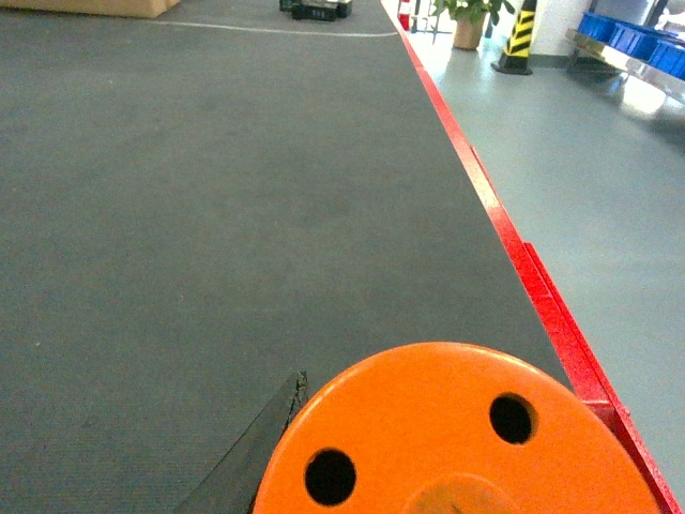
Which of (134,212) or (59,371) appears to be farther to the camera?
(134,212)

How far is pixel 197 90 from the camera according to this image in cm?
84.4

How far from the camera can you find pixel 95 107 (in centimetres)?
75.1

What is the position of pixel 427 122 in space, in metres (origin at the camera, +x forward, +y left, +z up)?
(0.791, -0.147, 0.267)

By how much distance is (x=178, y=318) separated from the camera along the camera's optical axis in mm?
391

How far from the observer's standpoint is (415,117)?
31.93 inches

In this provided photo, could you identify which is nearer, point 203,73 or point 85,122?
point 85,122

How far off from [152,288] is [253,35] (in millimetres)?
1004

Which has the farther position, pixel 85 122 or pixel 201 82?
pixel 201 82

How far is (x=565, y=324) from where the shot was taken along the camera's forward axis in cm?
41.9

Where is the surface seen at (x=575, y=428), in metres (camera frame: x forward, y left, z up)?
(0.072, -0.039, -0.028)

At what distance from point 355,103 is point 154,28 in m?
0.720

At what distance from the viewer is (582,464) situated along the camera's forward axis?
70 millimetres

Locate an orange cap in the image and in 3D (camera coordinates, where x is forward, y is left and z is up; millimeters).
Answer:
(460, 451), at (71, -19, -31)

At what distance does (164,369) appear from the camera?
34.9 centimetres

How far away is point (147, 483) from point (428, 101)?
824 millimetres

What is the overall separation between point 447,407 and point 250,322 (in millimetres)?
337

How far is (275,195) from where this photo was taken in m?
0.567
